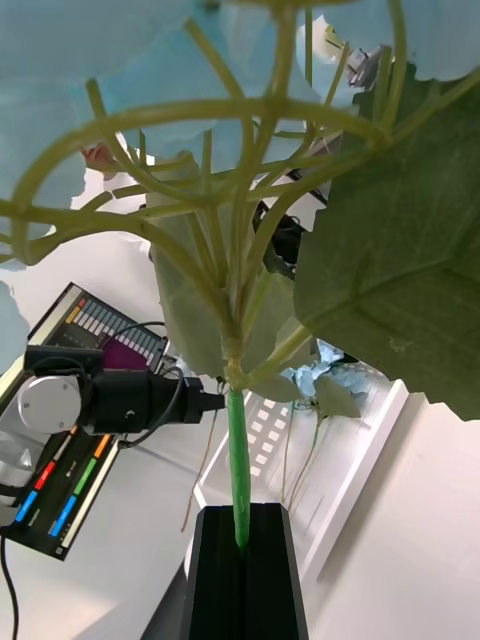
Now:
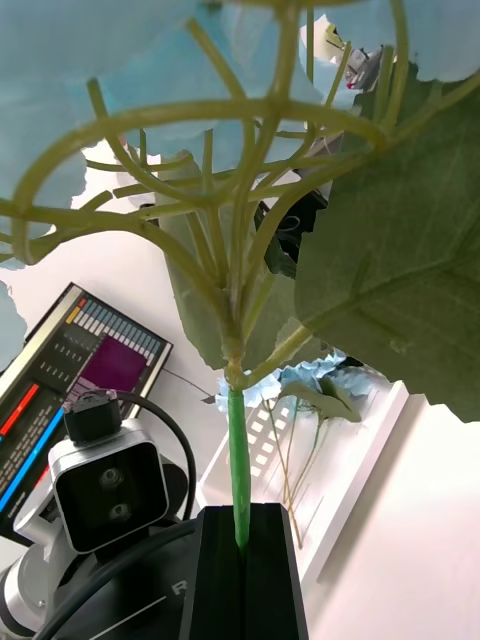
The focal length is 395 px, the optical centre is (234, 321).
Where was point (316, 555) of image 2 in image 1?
[316, 554]
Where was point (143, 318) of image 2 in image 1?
[143, 318]
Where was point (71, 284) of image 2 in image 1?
[71, 284]
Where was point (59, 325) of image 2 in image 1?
[59, 325]
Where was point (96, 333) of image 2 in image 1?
[96, 333]
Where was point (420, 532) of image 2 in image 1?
[421, 531]
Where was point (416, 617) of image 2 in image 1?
[417, 617]
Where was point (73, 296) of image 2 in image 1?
[73, 296]
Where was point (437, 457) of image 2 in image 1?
[438, 455]
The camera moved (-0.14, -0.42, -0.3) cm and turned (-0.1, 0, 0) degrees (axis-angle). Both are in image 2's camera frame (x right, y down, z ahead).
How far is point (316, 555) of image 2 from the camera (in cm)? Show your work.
Match in image 1: (316, 554)
Lens distortion: small
Without the rotation = (316, 554) rotated by (0.1, 0, 0) degrees = (316, 553)
Disparity in y = 553 - 555 = -2 px, too small to triangulate
Depth: about 49.8 cm
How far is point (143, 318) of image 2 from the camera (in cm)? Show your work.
Match in image 1: (143, 318)
Lens distortion: small
Without the rotation = (143, 318) rotated by (0.1, 0, 0) degrees = (143, 317)
Disparity in y = 317 - 318 = -1 px, too small to triangulate
Depth: about 211.5 cm
